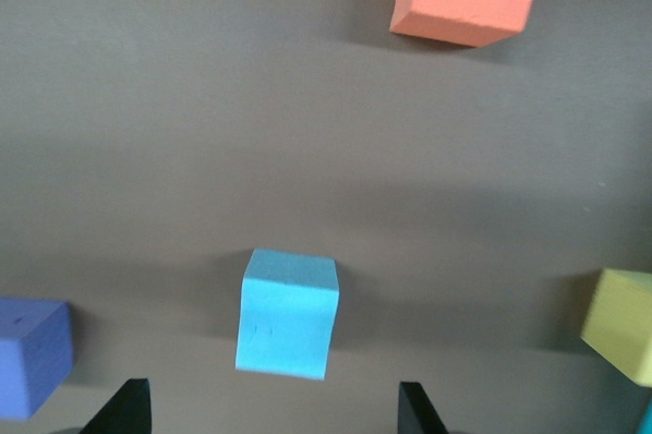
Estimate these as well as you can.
- Quick one: in the image, is the orange cube @ [463, 9] right of the resting blue block @ [13, 345] or left of it?
Options: left | right
- right
- For reaching the resting blue block @ [13, 345], does the orange cube @ [463, 9] go up or down in the picture?
Options: down | up
- down
